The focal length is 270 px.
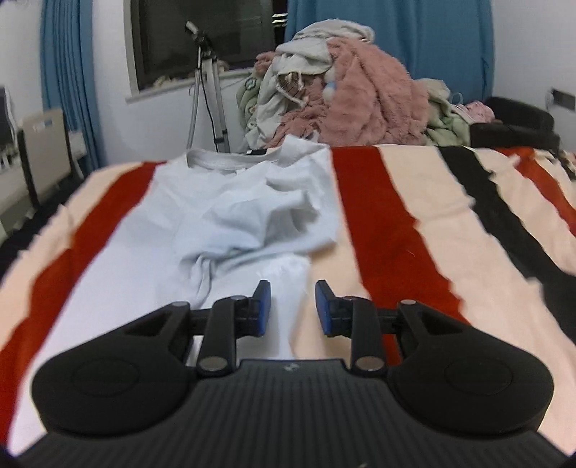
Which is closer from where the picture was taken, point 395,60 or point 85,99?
point 395,60

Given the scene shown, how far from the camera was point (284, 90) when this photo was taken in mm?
944

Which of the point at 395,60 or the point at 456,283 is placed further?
the point at 395,60

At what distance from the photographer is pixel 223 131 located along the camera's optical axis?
1267 mm

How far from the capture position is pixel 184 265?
0.612 ft

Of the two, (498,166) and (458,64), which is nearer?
(498,166)

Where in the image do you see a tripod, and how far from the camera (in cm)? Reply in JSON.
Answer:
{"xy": [209, 94], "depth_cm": 111.6}

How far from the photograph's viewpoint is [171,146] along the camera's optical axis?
4.905 ft

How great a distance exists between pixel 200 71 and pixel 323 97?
24.03 inches

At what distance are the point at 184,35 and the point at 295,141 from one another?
152.3 cm

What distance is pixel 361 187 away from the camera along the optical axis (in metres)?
0.367

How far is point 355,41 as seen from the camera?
2.843 ft

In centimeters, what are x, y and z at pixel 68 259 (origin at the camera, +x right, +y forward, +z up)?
(-28.9, 25.4, -4.6)

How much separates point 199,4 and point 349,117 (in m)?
1.280

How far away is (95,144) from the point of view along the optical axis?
1.353 m

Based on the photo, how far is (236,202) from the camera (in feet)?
0.749

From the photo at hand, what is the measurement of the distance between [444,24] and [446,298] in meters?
1.765

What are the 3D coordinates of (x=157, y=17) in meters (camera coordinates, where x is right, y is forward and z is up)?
(-0.852, 1.143, 1.303)
